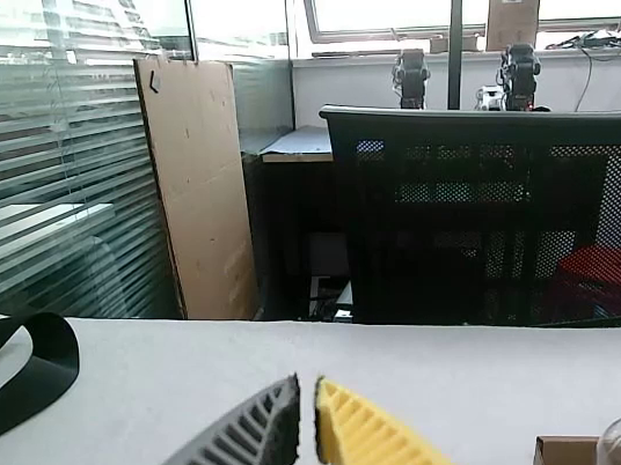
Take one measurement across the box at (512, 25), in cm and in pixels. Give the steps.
Actual size ≈ 14.1 cm
Opposite edges: (487, 25), (537, 25)
Size in the image = 537 − 487 = 50 px
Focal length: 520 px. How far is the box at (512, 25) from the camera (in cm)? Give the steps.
Distance = focal length × actual size ÷ size in the image = 520 × 14.1 ÷ 50 = 146.6 cm
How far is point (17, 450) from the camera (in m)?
0.34
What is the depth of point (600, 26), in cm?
169.0
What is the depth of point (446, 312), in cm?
70.2
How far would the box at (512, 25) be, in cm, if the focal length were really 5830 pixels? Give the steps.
Distance = focal length × actual size ÷ size in the image = 5830 × 14.1 ÷ 50 = 1644.1 cm
